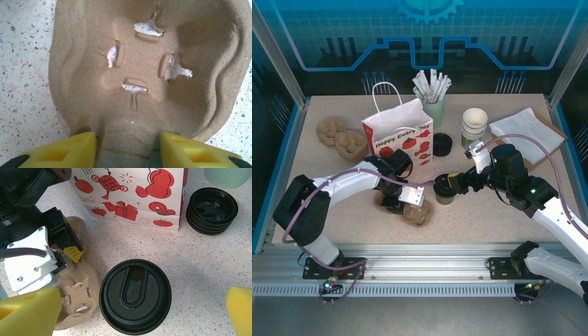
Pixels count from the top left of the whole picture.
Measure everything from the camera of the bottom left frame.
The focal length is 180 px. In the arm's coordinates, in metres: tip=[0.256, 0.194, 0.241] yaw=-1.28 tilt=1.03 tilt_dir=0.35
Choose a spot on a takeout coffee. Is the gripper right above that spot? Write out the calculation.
Takeout coffee: at (135, 296)
Spot straight below the gripper: (153, 318)
Gap right in the image ≈ -0.020 m
Gap up in the image ≈ 0.025 m
Image right, in the arm's axes = (cos(yaw), sin(yaw)) = (cos(-1.28), sin(-1.28)) = (0.287, -0.958)
Image up, in the arm's axes = (-sin(yaw), cos(yaw)) = (0.958, 0.287)
Move = gap right × image right + gap up × image up = -0.020 × (0.287, -0.958) + 0.025 × (0.958, 0.287) = (0.018, 0.026) m
Goal = tip + move = (0.256, 0.194) + (0.018, 0.026) = (0.274, 0.220) m
Distance to move = √(0.018² + 0.026²) = 0.032 m
Lined up (within 0.02 m)? 0.032 ≥ 0.02, so no
